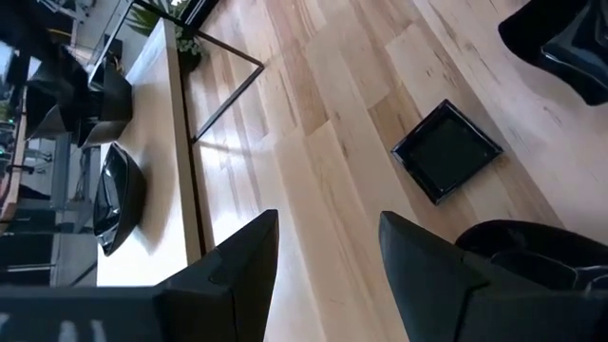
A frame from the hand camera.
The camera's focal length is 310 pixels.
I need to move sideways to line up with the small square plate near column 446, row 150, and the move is 10.8 centimetres right.
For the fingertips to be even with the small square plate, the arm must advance 15.4 centimetres.
